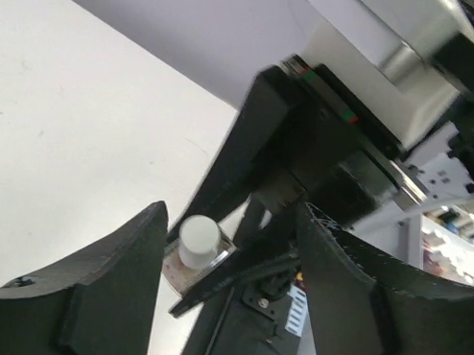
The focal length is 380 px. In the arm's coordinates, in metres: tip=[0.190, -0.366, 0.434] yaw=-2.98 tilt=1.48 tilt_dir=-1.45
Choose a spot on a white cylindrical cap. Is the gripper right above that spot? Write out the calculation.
White cylindrical cap: pixel (200, 231)
Going straight down, the gripper lands at: (215, 224)
Error right in the image ~ -0.006 m
Error up in the image ~ -0.004 m
Image right, in the arm's axes = (cos(yaw), sin(yaw)) = (cos(-2.98), sin(-2.98)) = (-0.987, -0.161)
Image up, in the arm's axes = (-sin(yaw), cos(yaw)) = (0.161, -0.987)
Move = error right * image right + error up * image up = -0.006 * (-0.987, -0.161) + (-0.004) * (0.161, -0.987) = (0.005, 0.005) m
Goal = tip + move = (0.190, -0.366) + (0.005, 0.005) = (0.195, -0.361) m
Length of the move = sqrt(0.005**2 + 0.005**2) = 0.007 m
Lined up (within 0.02 m)? 0.007 < 0.02, so yes
